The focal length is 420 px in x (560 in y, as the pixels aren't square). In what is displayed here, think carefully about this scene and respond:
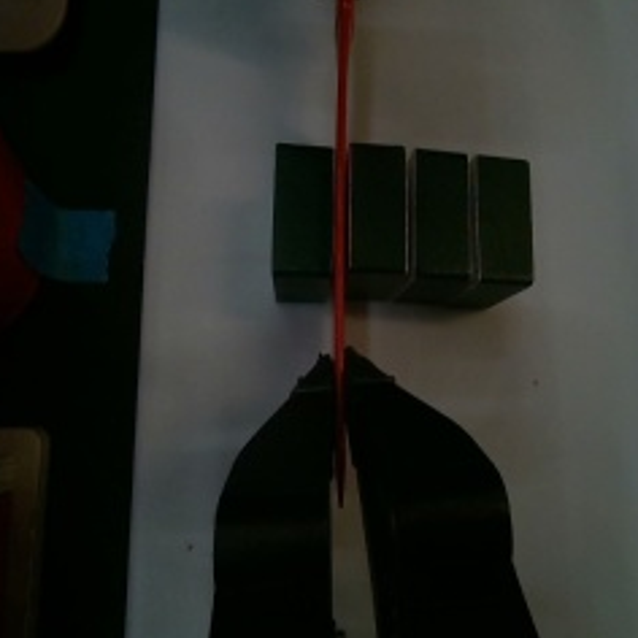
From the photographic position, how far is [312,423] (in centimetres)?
9.6

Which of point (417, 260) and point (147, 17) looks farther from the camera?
point (147, 17)

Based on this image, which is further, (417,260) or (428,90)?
(428,90)

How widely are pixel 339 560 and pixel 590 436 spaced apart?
10.1 cm

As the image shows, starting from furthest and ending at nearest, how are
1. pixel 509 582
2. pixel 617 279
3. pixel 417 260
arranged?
pixel 617 279, pixel 417 260, pixel 509 582

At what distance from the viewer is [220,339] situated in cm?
15.6

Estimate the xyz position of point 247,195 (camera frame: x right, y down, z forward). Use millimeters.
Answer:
(-28, -36, 164)

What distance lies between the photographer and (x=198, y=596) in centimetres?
14.2

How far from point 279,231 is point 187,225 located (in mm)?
53

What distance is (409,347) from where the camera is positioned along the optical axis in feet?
0.52

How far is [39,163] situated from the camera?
0.16 meters

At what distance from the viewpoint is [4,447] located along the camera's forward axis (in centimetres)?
14.5

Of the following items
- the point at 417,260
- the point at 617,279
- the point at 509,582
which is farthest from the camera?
the point at 617,279

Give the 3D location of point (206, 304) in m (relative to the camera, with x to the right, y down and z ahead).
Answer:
(-0.042, -0.004, 0.157)

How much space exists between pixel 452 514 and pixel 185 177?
137 millimetres

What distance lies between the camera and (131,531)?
0.14 metres

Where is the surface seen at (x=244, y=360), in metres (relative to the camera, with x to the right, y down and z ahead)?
(-0.027, 0.012, 0.155)

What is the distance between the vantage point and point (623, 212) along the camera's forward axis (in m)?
0.17

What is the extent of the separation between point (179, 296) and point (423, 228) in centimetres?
9.1

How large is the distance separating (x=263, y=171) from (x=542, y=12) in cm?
13.6

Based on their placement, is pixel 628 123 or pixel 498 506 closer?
pixel 498 506

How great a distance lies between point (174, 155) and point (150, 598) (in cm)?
12.2

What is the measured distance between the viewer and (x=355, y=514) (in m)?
0.15
